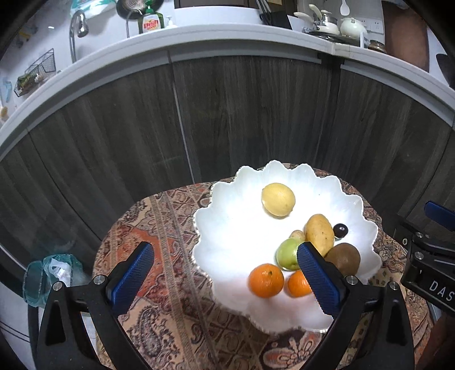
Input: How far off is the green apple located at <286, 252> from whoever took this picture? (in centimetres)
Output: 21.3 cm
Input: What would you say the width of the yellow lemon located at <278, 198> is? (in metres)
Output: 0.060 m
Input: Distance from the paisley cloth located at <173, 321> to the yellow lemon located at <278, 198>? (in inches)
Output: 9.8 in
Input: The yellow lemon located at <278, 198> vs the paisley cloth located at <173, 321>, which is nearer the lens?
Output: The paisley cloth
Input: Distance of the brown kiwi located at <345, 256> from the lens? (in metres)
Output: 0.178 m
